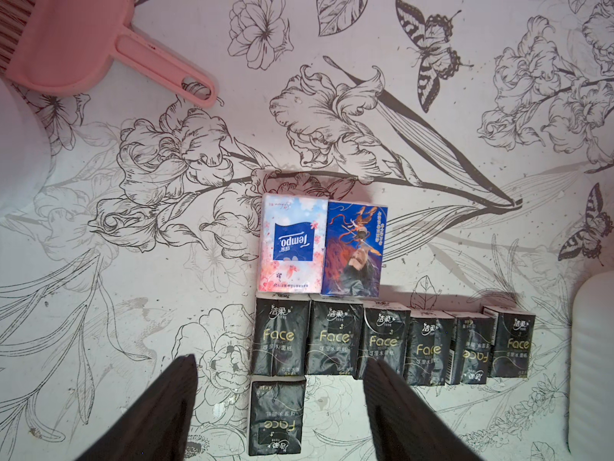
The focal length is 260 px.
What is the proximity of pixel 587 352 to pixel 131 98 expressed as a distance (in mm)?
507

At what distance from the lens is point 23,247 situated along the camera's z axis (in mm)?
181

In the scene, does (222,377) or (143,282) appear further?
(222,377)

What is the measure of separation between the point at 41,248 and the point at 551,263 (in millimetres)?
489

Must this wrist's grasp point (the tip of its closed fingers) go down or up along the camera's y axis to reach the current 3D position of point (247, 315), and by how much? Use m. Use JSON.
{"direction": "down", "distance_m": 0.022}

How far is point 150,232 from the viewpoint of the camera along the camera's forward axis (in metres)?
0.203

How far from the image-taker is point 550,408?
0.328 m

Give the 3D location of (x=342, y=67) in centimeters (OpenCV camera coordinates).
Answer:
(3.0, -13.6, 23.2)

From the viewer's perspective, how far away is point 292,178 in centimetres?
23.0

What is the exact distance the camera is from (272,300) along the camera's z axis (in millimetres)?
214

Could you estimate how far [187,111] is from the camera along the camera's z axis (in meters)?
0.203

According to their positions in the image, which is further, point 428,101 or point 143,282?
point 428,101

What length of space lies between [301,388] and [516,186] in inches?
11.27

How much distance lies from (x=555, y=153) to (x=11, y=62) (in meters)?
0.490

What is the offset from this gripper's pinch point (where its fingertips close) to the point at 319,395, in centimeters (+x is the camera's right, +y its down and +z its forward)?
(2.0, 10.0, 16.0)

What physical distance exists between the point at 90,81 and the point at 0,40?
0.060 metres

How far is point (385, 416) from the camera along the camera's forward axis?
8.4 centimetres

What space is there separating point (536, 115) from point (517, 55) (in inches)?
2.35

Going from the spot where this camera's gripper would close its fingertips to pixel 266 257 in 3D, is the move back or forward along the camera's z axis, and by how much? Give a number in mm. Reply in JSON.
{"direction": "forward", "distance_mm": 107}

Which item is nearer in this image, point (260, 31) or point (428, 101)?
point (260, 31)

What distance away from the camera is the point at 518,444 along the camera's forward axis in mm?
322

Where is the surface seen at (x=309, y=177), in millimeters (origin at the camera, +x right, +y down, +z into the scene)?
(1, -45, 234)

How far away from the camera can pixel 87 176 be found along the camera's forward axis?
188mm

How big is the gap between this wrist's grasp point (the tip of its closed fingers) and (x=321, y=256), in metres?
0.123

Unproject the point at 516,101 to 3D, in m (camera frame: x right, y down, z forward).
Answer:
(0.209, -0.122, 0.279)
